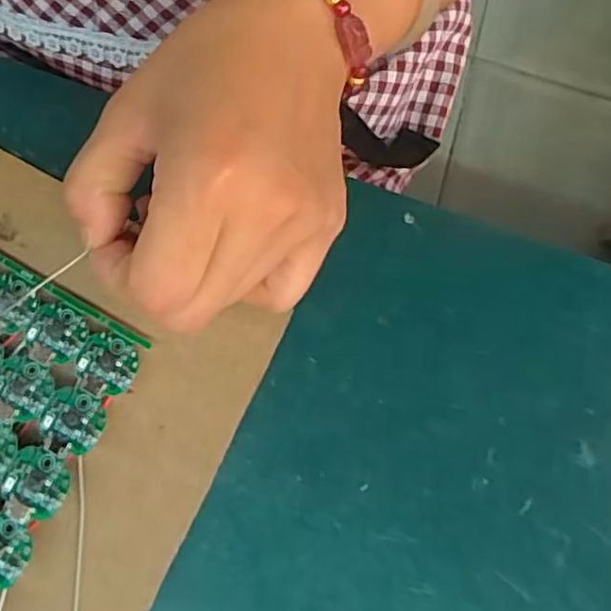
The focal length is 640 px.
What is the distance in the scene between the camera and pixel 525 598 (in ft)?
0.85

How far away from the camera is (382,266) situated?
26.7 cm

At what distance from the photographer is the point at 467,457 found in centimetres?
26.0

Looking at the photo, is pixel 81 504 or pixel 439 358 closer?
pixel 81 504

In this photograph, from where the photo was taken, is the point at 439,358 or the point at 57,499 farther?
the point at 439,358

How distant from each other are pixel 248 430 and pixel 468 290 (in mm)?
101

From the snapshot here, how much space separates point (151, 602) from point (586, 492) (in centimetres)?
15.6

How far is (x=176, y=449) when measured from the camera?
23.8 cm

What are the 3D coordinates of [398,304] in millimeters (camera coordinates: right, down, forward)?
(34, -3, 266)

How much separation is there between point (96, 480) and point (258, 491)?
57mm

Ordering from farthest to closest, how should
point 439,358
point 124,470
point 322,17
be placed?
point 439,358, point 124,470, point 322,17

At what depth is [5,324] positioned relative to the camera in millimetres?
224

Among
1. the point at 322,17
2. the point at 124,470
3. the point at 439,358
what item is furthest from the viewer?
the point at 439,358

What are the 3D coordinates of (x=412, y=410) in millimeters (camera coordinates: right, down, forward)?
(36, 36, 260)

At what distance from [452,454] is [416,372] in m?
0.03

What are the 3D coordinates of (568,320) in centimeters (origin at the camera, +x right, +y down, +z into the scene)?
(9.7, 0.2, 27.6)

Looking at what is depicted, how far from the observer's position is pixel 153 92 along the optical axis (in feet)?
0.62

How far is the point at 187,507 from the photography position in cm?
23.6

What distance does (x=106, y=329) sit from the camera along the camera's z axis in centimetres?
23.4

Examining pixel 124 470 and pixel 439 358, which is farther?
pixel 439 358

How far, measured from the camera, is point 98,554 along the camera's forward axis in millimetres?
228

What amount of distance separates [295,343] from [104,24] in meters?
0.18

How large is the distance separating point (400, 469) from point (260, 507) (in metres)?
0.05
